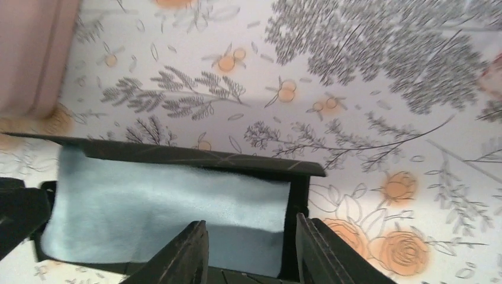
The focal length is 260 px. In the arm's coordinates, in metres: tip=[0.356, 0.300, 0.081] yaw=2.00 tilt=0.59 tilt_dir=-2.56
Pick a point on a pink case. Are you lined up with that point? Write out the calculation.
Pink case: pixel (37, 21)
Spot straight below the gripper: (269, 213)
Error right in the image ≈ -0.151 m
Error up in the image ≈ 0.126 m
Image right, in the arm's axes = (cos(yaw), sin(yaw)) = (cos(2.00), sin(2.00)) = (-0.416, 0.909)
Image up, in the arm's axes = (-sin(yaw), cos(yaw)) = (-0.909, -0.416)
Move = error right × image right + error up × image up = -0.151 × (-0.416, 0.909) + 0.126 × (-0.909, -0.416) = (-0.052, -0.190) m
New position = tip + move = (0.356, 0.300) + (-0.052, -0.190) = (0.304, 0.110) m
Length of the move = √((-0.052)² + (-0.190)²) = 0.197 m
Lined up (within 0.02 m)? 0.197 ≥ 0.02, so no
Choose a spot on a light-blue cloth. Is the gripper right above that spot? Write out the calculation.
Light-blue cloth: pixel (128, 204)
Spot straight below the gripper: (269, 213)
Error right in the image ≈ -0.085 m
Error up in the image ≈ 0.006 m
Image right, in the arm's axes = (cos(yaw), sin(yaw)) = (cos(2.00), sin(2.00)) = (-0.416, 0.909)
Image up, in the arm's axes = (-sin(yaw), cos(yaw)) = (-0.909, -0.416)
Move = error right × image right + error up × image up = -0.085 × (-0.416, 0.909) + 0.006 × (-0.909, -0.416) = (0.030, -0.080) m
New position = tip + move = (0.356, 0.300) + (0.030, -0.080) = (0.386, 0.220) m
Length of the move = √(0.030² + (-0.080)²) = 0.085 m
Lined up (within 0.02 m)? 0.085 ≥ 0.02, so no
